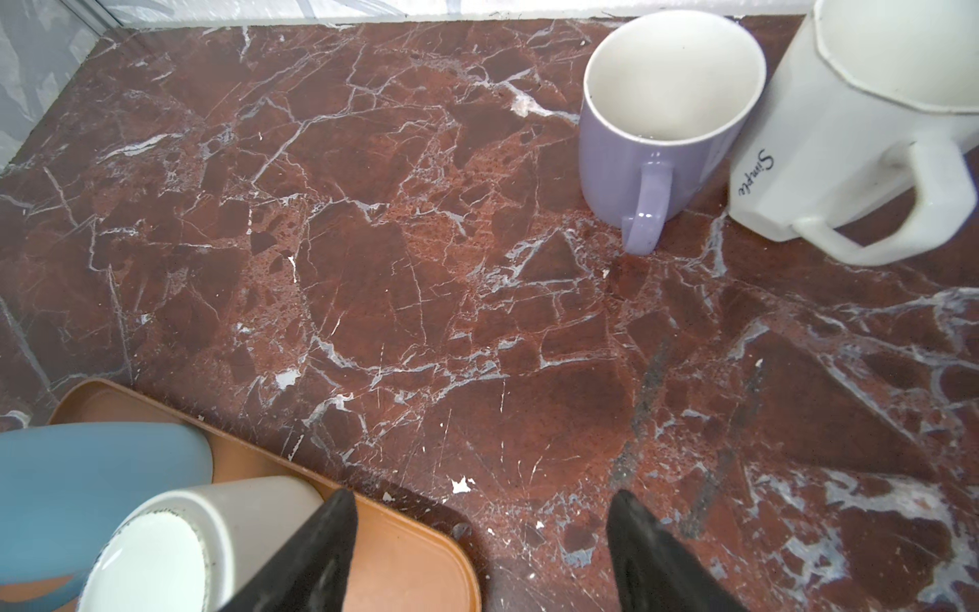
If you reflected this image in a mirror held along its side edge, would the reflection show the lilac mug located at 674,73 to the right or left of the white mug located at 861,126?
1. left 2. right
2. right
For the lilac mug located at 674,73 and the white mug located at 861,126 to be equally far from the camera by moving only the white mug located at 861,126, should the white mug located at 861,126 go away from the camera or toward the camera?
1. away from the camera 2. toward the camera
1. away from the camera
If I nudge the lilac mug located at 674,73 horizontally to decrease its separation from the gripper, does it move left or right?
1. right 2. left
2. left
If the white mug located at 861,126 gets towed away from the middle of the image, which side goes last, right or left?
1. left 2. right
1. left
